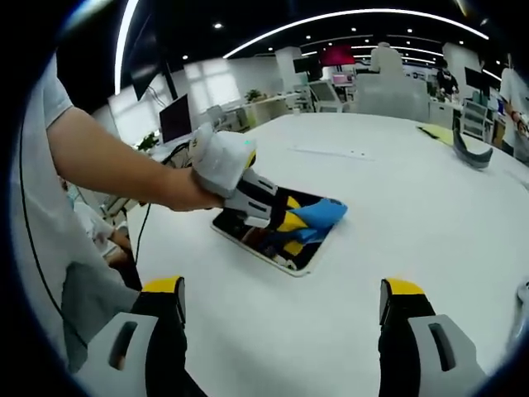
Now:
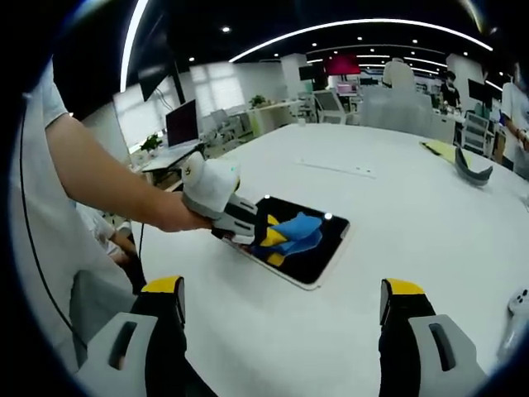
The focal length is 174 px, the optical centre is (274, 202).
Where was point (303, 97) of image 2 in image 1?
[299, 89]
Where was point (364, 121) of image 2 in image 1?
[361, 110]
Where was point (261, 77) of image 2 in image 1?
[256, 71]
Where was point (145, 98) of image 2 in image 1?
[138, 98]
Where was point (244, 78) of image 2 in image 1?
[239, 73]
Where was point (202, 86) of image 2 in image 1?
[197, 83]
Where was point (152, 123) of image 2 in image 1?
[148, 123]
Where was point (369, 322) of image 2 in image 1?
[370, 312]
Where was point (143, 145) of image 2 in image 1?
[140, 145]
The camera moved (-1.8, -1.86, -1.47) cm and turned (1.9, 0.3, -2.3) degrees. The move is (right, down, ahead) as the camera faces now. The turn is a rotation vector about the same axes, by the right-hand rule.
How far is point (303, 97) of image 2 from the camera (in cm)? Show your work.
Match in image 1: (299, 89)
Lens distortion: too large to triangulate
Estimated depth ≈ 395.6 cm
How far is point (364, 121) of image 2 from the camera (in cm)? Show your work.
Match in image 1: (361, 110)
Lens distortion: too large to triangulate
Estimated depth ≈ 87.0 cm
